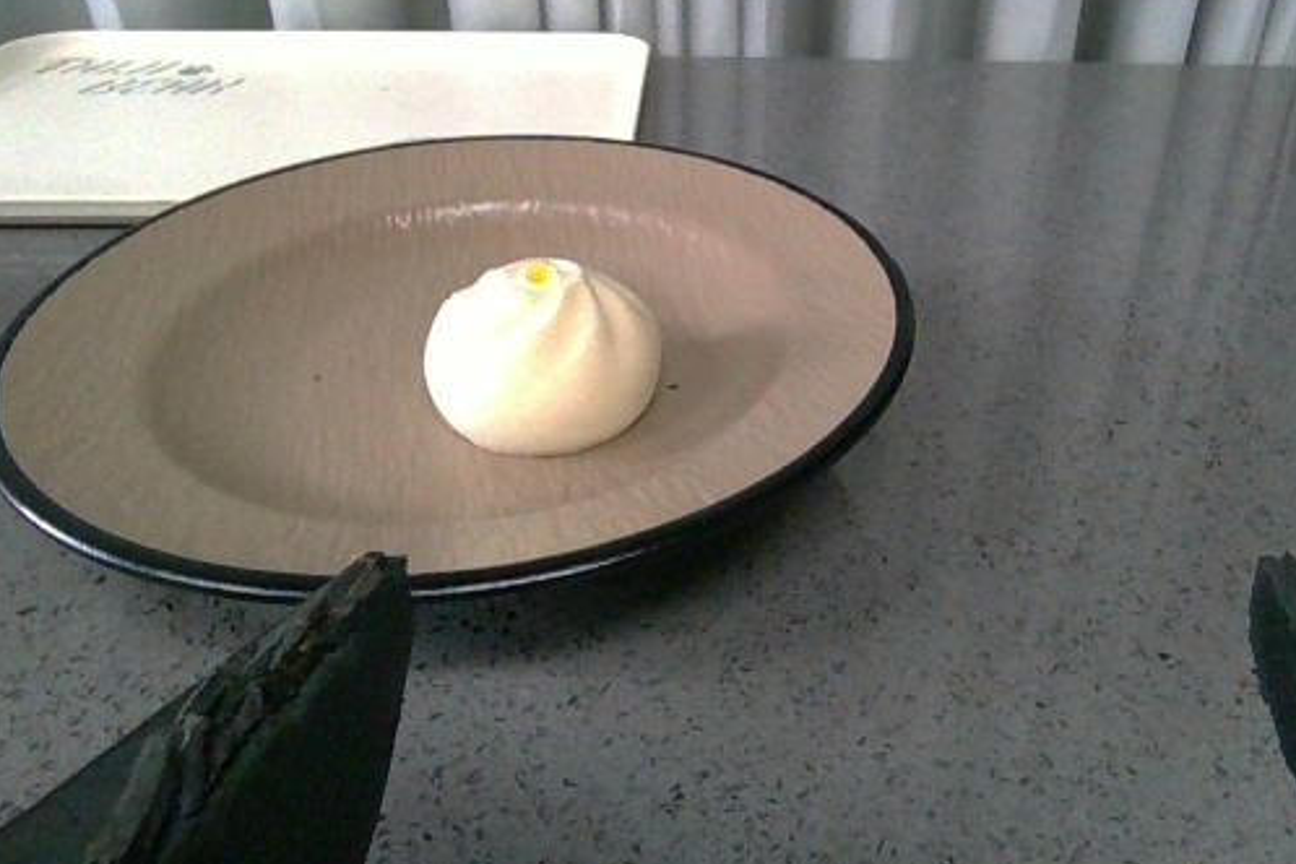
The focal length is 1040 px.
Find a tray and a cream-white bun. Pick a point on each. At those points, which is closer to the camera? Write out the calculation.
Tray: at (253, 108), depth: about 55.6 cm
Cream-white bun: at (540, 360), depth: about 23.8 cm
Compare the depths: 23.8 < 55.6
Closer: cream-white bun
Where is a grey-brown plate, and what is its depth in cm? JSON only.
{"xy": [227, 370], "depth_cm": 27.1}
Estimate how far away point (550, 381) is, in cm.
23.8
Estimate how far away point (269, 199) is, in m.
0.322
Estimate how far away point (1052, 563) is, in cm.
25.2
